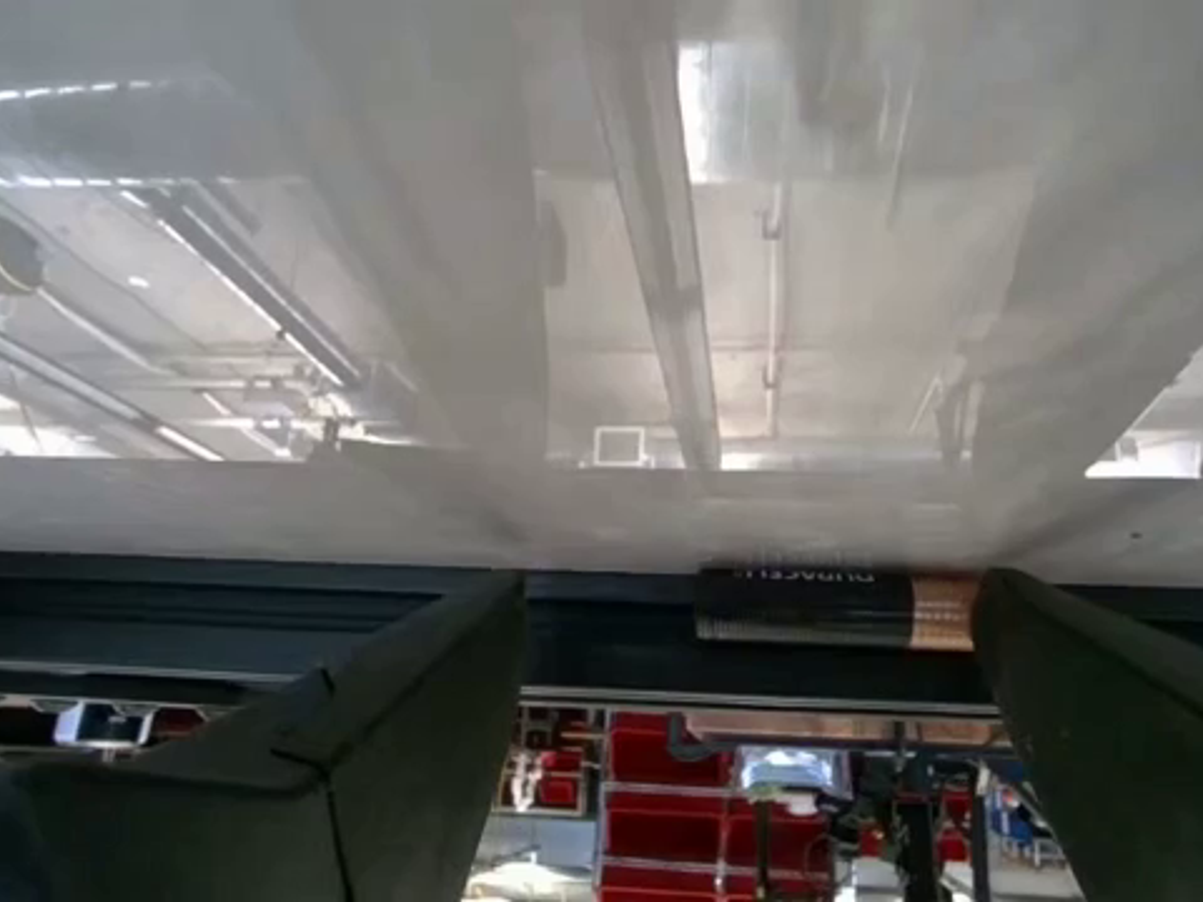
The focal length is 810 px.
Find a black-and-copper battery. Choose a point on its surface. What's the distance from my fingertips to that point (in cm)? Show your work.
Where the fingertips would meet: at (754, 601), depth ≈ 11.0 cm
Black-and-copper battery: at (790, 605), depth ≈ 11.5 cm
Forward = object depth - fingertip depth = 11.5 - 11.0 = 0.5 cm
Right of the fingertips ≈ 0.6 cm
Down from the fingertips ≈ 0.1 cm
Distance = √(forward² + right² + down²) = √(0.5² + 0.6² + 0.1²) = 0.8 cm
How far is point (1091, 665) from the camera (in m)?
0.082
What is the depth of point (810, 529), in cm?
10.2
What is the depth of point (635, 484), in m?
0.089
